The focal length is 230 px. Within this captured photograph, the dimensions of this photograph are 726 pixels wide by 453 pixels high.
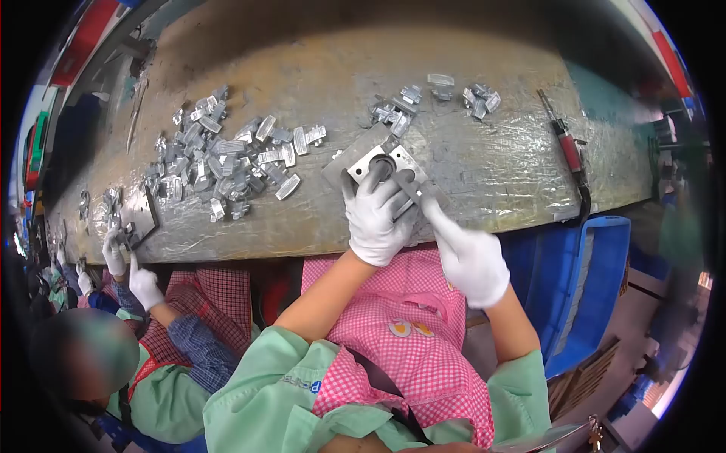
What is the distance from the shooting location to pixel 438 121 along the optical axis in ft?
1.142

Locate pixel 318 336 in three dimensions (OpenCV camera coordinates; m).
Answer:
(-0.073, 0.182, 0.326)

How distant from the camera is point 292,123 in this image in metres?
0.355

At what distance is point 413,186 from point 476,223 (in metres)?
0.155

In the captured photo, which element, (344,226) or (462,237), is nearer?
(462,237)

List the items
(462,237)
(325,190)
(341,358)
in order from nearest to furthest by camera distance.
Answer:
(341,358)
(462,237)
(325,190)

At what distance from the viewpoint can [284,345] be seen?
26.1 centimetres

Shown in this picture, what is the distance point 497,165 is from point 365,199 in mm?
248

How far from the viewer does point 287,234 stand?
1.224ft

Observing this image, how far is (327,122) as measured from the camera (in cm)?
35.4

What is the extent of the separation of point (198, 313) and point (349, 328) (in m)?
0.469

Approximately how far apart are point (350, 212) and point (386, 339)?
0.179 meters

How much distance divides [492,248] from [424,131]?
8.40 inches

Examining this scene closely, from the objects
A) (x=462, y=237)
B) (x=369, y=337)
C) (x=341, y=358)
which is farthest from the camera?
(x=369, y=337)

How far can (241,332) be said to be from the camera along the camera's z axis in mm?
530

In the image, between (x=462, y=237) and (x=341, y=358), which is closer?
(x=341, y=358)

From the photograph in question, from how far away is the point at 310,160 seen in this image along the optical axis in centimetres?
35.8

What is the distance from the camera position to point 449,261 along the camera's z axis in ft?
0.865

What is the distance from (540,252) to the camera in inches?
22.09

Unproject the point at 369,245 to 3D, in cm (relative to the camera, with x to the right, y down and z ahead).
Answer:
(0.6, 3.3, 29.9)

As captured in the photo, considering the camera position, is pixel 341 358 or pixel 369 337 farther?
pixel 369 337

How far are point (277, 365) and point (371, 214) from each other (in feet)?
0.730

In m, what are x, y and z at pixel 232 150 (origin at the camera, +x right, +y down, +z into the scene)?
(-0.217, -0.113, 0.322)
